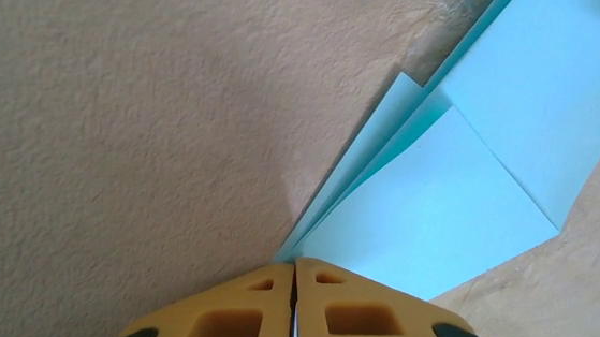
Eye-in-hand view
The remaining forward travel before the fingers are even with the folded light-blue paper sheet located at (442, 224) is 1.9 cm.
